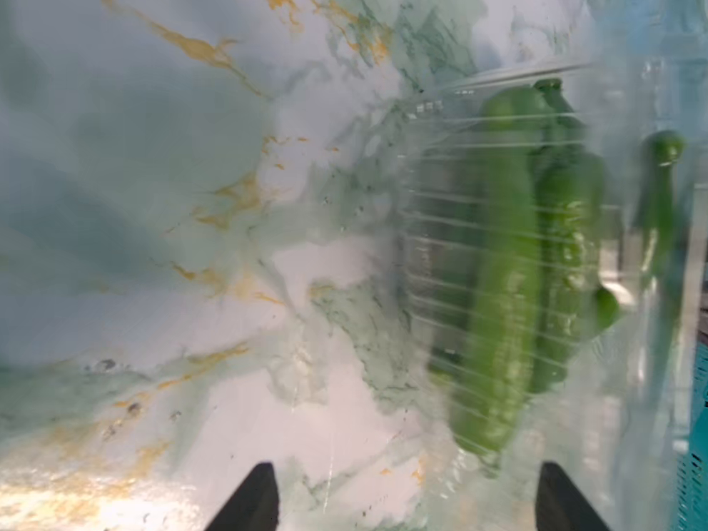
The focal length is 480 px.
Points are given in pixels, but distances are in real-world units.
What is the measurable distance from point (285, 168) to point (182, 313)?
4.5 cm

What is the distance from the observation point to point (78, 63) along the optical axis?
102 millimetres

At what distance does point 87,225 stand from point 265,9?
6.6cm

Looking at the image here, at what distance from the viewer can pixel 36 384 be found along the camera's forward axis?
0.11 meters

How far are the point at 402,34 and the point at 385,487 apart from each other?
16.0 centimetres

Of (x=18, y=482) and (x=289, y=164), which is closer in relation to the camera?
(x=18, y=482)

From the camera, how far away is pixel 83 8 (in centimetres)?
10.0

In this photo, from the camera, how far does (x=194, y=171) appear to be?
4.80 inches

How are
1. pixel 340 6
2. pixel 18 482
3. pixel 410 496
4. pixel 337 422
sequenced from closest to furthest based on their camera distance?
pixel 18 482
pixel 340 6
pixel 337 422
pixel 410 496

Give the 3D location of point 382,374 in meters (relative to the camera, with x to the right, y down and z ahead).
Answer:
(0.012, 0.037, 0.183)

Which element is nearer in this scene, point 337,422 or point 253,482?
point 253,482

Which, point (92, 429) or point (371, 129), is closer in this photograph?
point (92, 429)

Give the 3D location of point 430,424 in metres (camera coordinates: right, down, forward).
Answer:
(0.034, 0.062, 0.208)

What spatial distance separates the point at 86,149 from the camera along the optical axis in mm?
107

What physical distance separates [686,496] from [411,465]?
36.0 centimetres

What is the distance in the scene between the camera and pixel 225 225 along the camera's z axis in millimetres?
131

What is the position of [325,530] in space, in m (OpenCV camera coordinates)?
(-0.009, 0.087, 0.180)

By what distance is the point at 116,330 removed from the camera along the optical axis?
119 mm

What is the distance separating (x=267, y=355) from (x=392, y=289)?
0.170 feet

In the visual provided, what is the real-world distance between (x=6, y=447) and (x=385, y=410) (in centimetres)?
11.6

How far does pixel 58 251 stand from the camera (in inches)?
4.26

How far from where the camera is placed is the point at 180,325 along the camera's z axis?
12.9cm

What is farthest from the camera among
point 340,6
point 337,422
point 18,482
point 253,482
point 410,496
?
point 410,496
